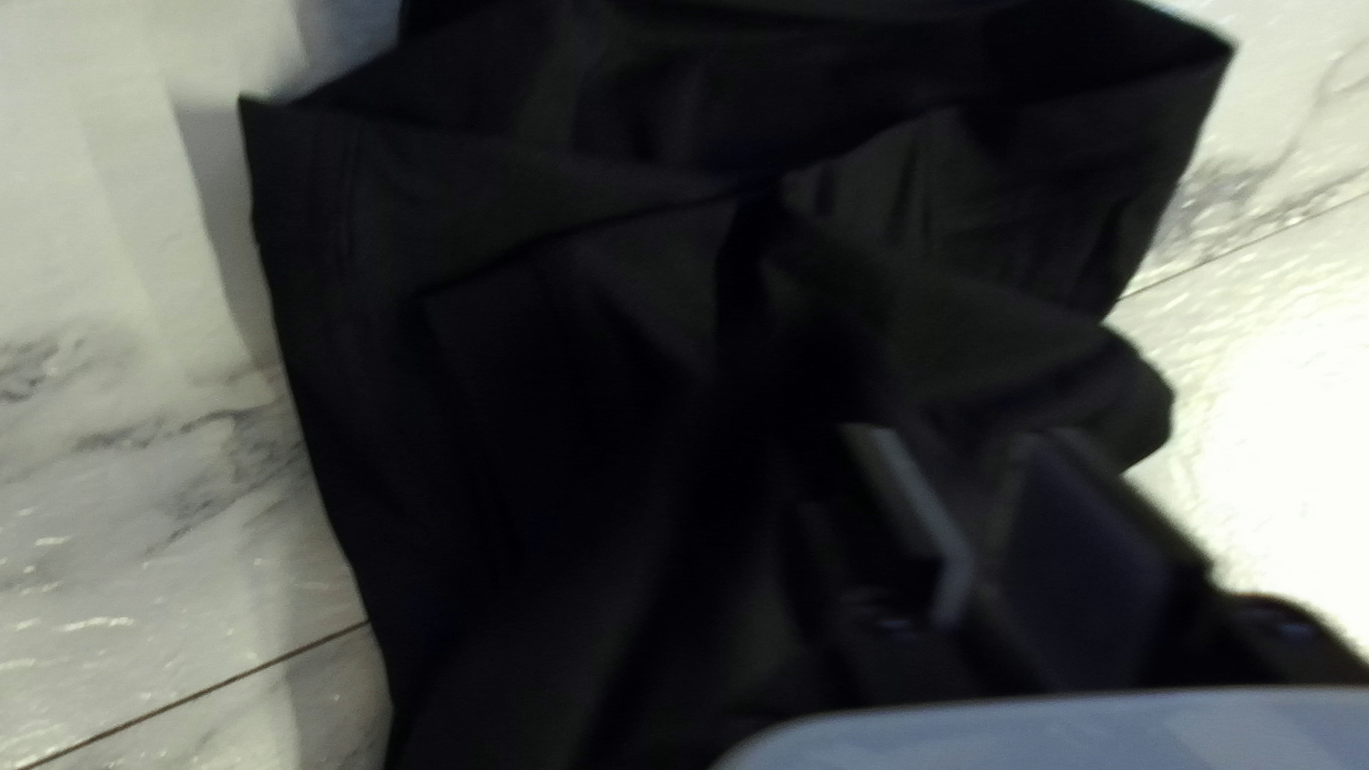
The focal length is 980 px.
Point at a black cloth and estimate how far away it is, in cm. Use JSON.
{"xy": [670, 232], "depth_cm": 24.5}
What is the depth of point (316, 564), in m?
0.25
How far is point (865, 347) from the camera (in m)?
0.25
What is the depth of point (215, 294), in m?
0.24
